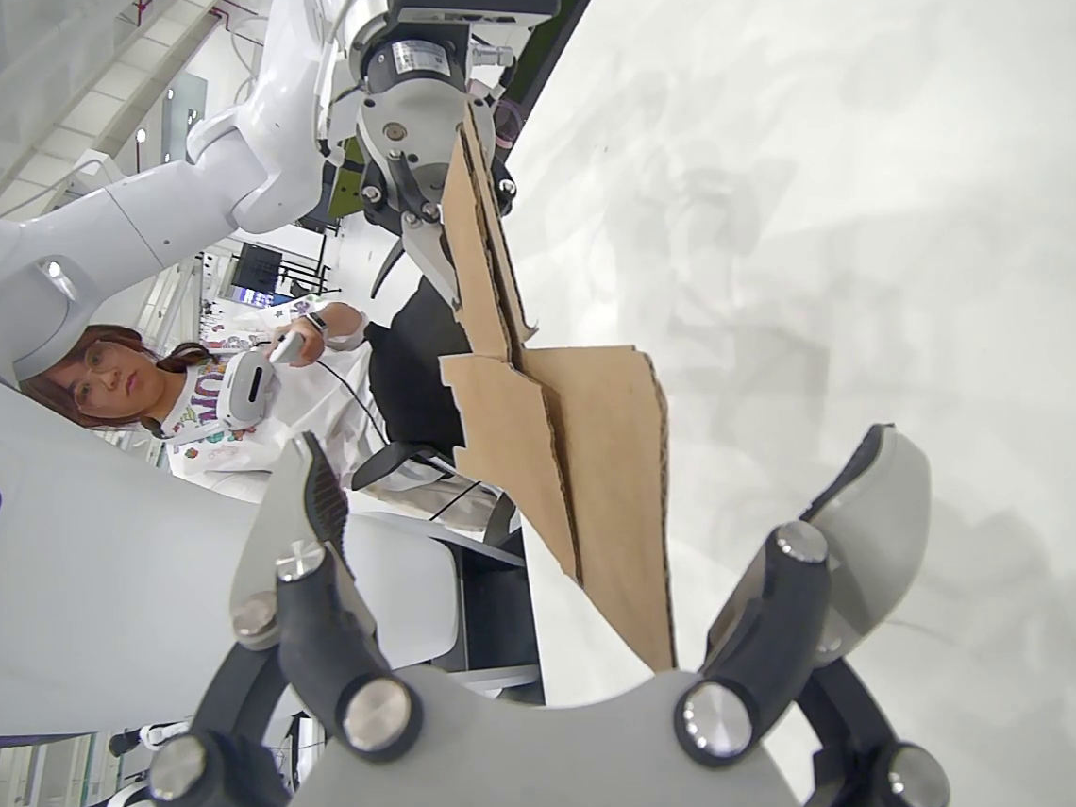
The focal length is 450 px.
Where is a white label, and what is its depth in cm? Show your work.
Position in the image: (414, 56)
Edges: (394, 56), (447, 59)
Size in pixels = √((447 − 394)² + (59 − 56)²) = 53 px
Actual size ≈ 2.8 cm
Depth = focal length × actual size / size in pixels = 450 × 2.8 / 53 = 23.8 cm
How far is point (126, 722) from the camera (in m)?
0.33
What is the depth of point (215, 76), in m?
4.72
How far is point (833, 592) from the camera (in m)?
0.07
